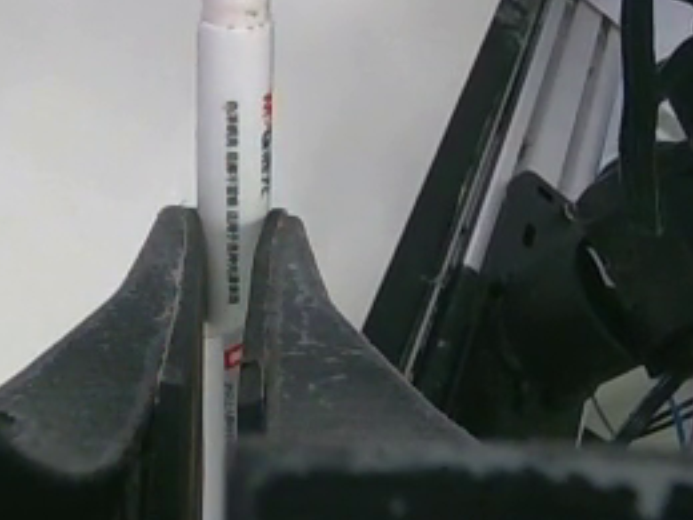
Say the depth of the point at (582, 164). Use centimeters.

62.0cm

The point at (9, 414) — depth, in centimeters?

7.9cm

how far between the point at (582, 164) and the point at (166, 70)
Use centimeters.

27.0cm

For my depth test, please say which of the point at (257, 57) and the point at (635, 241) is the farther object.

the point at (635, 241)

how much further is the point at (401, 46) than the point at (561, 380) from the cam
Use centimeters.

9.4cm

What depth does the camera see the point at (166, 70) at, in centimeters?

46.5cm

how far the point at (9, 414) from the point at (401, 46)
Use centimeters.

51.4cm

Distance of the point at (635, 241) relative to the point at (561, 380), in centimeters?

9.3cm

